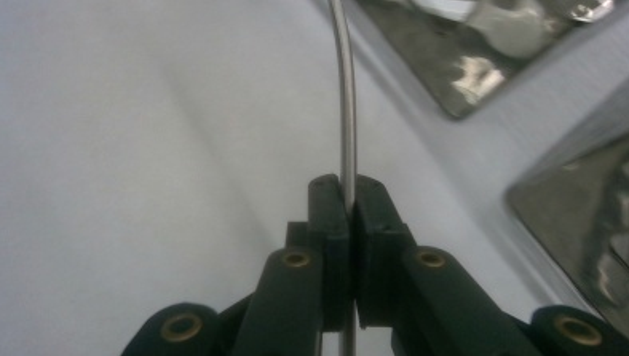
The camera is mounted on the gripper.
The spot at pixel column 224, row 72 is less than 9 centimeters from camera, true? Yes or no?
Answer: No
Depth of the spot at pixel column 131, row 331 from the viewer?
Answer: 12.4 centimeters
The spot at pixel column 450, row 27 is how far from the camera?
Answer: 16.6 centimeters
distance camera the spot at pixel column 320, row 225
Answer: 7.9 centimeters
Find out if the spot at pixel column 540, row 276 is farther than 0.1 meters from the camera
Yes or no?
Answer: Yes
